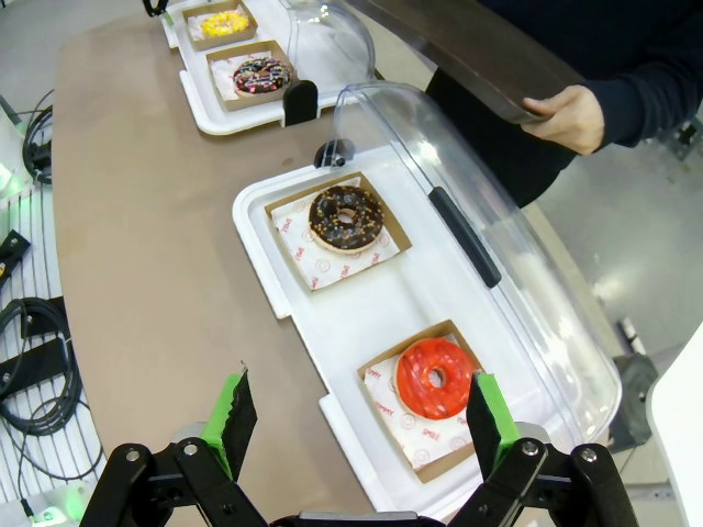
- Depth-wise, the surface at x=55, y=45 or the red donut: which comes first?
- The red donut sits closer.
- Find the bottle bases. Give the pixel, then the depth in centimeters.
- I can't spot any bottle bases.
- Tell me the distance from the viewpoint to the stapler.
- I can't tell, because I don't see any stapler.
